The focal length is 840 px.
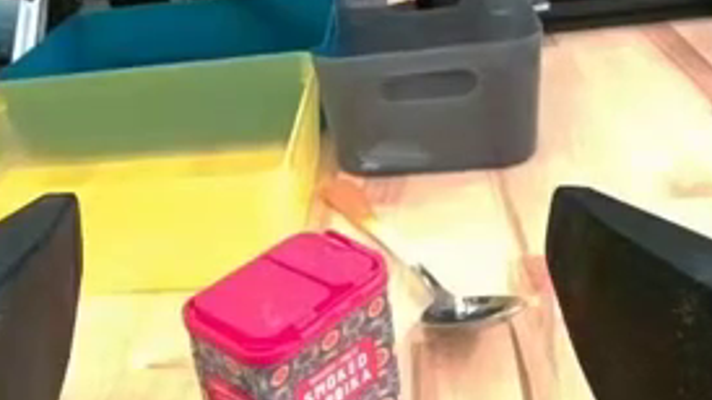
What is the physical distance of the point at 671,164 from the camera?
512 millimetres

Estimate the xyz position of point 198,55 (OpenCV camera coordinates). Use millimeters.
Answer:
(-143, -131, 753)

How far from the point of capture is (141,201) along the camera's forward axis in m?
0.413

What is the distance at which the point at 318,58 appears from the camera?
509 mm

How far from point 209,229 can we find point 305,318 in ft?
0.517

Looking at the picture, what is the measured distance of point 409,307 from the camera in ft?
1.365

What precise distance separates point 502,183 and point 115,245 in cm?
22.8

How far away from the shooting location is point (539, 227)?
467 millimetres

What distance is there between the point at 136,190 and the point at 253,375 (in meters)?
0.168

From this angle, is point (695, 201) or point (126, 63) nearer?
point (695, 201)

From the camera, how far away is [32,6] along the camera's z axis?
0.721 metres

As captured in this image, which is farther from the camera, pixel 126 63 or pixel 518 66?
pixel 126 63

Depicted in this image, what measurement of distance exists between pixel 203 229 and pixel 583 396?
0.188m

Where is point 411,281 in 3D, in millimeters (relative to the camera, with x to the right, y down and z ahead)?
(26, 39, 434)

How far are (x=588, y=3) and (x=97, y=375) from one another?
542 mm

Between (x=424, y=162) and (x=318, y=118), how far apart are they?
71 mm

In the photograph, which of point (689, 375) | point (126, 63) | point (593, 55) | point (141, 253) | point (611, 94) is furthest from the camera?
point (126, 63)

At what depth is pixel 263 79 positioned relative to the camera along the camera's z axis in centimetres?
57.0

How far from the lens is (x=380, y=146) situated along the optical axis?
527 millimetres

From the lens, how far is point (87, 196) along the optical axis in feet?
1.372

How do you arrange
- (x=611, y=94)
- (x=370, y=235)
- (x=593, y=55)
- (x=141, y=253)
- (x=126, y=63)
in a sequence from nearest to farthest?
(x=141, y=253) < (x=370, y=235) < (x=611, y=94) < (x=593, y=55) < (x=126, y=63)

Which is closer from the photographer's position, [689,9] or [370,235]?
[370,235]

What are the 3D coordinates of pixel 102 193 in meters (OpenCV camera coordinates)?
(-0.126, -0.003, 0.414)
